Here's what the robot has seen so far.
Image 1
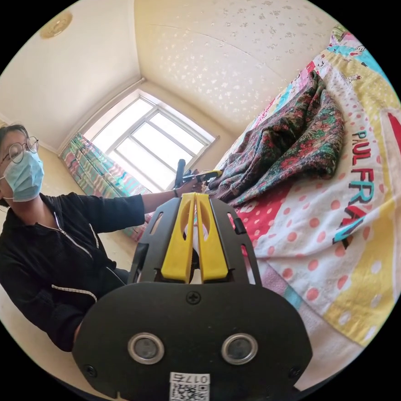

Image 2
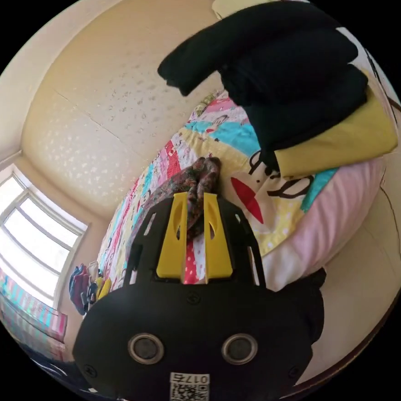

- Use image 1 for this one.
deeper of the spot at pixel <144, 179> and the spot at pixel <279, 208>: spot at pixel <144, 179>
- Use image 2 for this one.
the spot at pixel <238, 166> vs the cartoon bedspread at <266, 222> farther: spot at pixel <238, 166>
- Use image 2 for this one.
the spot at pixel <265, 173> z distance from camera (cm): 26
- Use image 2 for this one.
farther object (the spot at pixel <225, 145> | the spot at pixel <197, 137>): spot at pixel <197, 137>
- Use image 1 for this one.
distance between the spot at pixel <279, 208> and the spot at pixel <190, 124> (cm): 259
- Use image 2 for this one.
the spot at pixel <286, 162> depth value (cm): 19
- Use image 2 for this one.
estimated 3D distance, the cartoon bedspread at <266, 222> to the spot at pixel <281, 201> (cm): 4
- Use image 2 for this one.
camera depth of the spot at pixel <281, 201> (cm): 19
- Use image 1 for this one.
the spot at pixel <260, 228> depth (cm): 16
